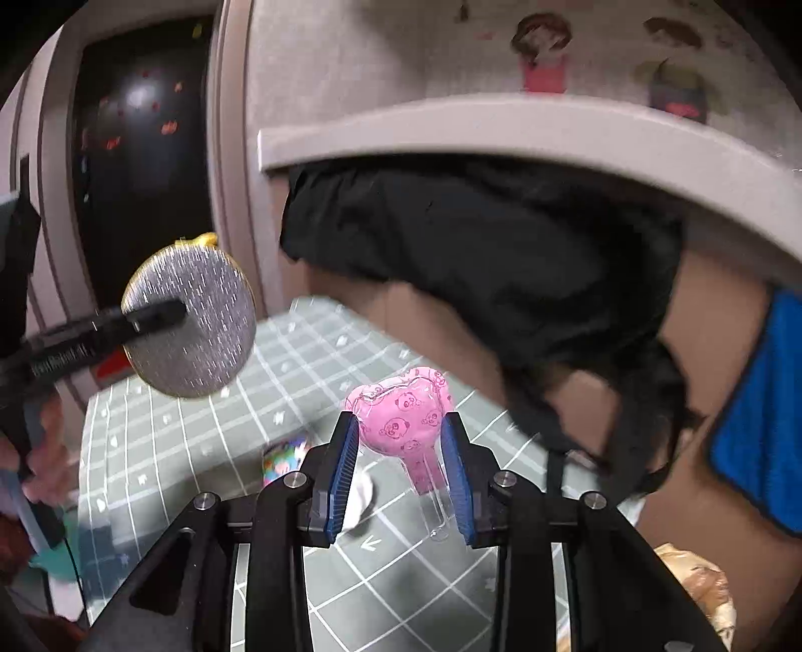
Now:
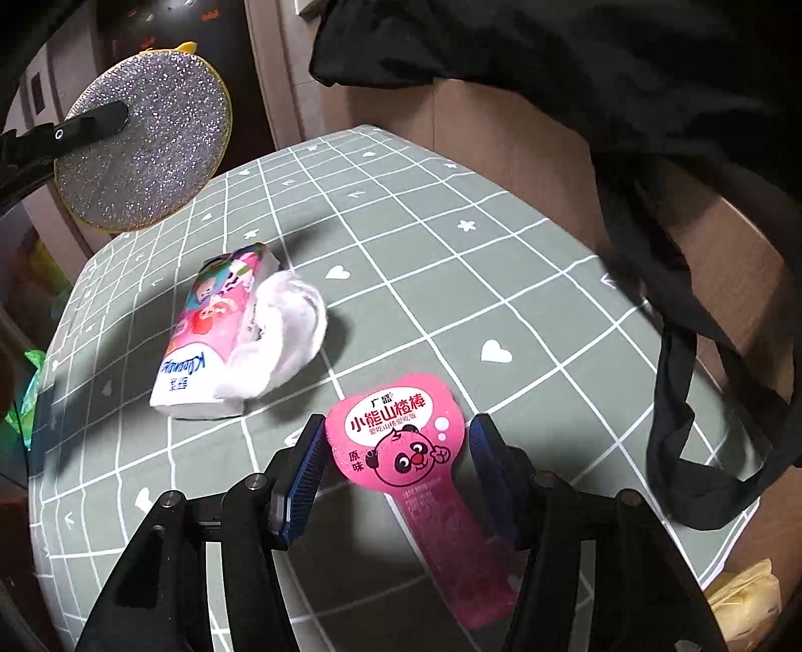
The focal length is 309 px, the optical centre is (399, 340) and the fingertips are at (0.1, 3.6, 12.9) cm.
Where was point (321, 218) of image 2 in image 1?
[325, 408]
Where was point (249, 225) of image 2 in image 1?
[273, 410]
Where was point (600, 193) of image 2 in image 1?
[505, 382]
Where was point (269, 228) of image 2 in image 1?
[289, 414]
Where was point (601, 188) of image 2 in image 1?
[505, 380]
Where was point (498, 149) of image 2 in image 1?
[438, 342]
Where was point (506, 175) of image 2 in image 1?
[444, 360]
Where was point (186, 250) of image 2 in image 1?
[222, 423]
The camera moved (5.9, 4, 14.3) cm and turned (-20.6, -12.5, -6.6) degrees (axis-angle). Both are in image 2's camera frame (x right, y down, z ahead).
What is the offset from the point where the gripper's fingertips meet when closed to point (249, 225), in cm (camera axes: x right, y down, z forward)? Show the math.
In image 1: (273, 410)
Lens distortion: too large to triangulate
Depth ≈ 24.0 cm
Right of the camera ≈ -13.4 cm
Down from the camera ≈ -10.2 cm
From the fingertips = (right, down, depth) - fingertips = (-13.4, -10.2, 24.0) - (0.1, 3.6, 12.9) = (-13.5, -13.8, 11.1) cm
Between the fingers? no
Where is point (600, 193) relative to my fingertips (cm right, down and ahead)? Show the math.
In image 1: (505, 382)
Lens distortion: too large to triangulate
Depth ≈ 14.2 cm
Right of the camera ≈ 12.2 cm
Down from the camera ≈ -8.9 cm
From the fingertips = (right, down, depth) - fingertips = (12.2, -8.9, 14.2) - (0.1, 3.6, 12.9) = (12.1, -12.5, 1.3) cm
Between the fingers? no
